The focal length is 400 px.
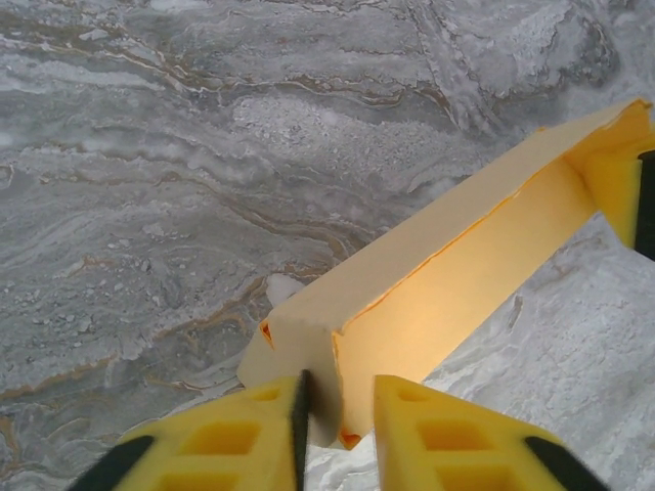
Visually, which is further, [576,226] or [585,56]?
[585,56]

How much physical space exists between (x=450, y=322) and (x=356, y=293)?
0.041 meters

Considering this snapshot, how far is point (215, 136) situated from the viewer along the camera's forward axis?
0.814 feet

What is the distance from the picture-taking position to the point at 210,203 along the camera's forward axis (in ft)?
0.754

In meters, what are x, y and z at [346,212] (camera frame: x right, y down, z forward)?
(0.009, -0.021, 0.251)

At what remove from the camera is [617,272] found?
0.291m

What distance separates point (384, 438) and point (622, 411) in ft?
0.840

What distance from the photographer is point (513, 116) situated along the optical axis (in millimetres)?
329

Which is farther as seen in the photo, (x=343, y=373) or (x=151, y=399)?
(x=151, y=399)

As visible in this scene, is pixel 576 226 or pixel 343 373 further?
pixel 576 226

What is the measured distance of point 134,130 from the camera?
9.27 inches

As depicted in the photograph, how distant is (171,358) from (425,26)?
1.077 feet

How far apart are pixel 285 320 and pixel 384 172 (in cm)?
19.0

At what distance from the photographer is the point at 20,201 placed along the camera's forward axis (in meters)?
0.204

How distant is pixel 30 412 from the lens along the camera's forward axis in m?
0.171

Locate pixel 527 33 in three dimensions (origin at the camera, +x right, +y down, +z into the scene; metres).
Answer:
(0.187, -0.205, 0.382)

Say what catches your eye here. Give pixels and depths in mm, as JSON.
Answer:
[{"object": "box", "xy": [450, 277], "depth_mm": 124}]

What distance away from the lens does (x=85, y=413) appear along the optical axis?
176mm
